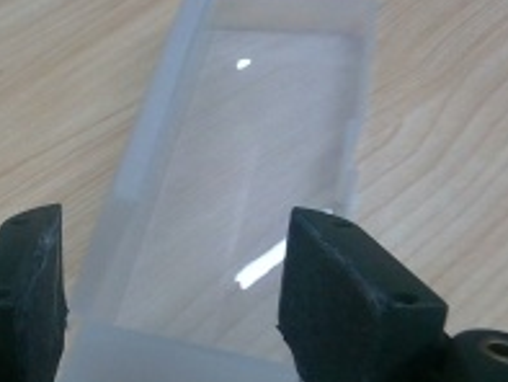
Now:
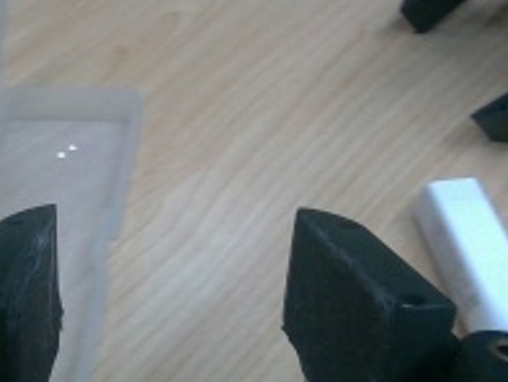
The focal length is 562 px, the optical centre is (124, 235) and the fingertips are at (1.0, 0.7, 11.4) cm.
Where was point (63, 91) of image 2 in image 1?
out of view
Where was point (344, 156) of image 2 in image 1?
out of view
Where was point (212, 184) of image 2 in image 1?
[461, 106]
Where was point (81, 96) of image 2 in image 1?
[299, 5]
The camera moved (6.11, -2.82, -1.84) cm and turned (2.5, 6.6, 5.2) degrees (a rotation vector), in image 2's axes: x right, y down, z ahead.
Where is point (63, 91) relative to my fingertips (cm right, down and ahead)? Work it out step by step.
In image 1: out of view, so can't triangulate
Depth ≈ 28.0 cm
Right of the camera = (x - centre x) * depth / focal length = (63 - 124) * 28.0 / 562 = -3.0 cm
Down from the camera = (y - centre y) * depth / focal length = (91 - 235) * 28.0 / 562 = -7.2 cm
From the fingertips = (right, down, depth) - fingertips = (-3.0, -7.2, 28.0) - (1.0, 0.7, 11.4) = (-4.0, -7.9, 16.6) cm
Between the fingers? no
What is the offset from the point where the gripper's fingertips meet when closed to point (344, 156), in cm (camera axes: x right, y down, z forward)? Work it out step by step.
In image 1: out of view, so can't triangulate
Depth ≈ 25.2 cm
Right of the camera = (x - centre x) * depth / focal length = (344 - 124) * 25.2 / 562 = 9.9 cm
Down from the camera = (y - centre y) * depth / focal length = (156 - 235) * 25.2 / 562 = -3.5 cm
From the fingertips = (right, down, depth) - fingertips = (9.9, -3.5, 25.2) - (1.0, 0.7, 11.4) = (8.9, -4.2, 13.8) cm
Between the fingers? no
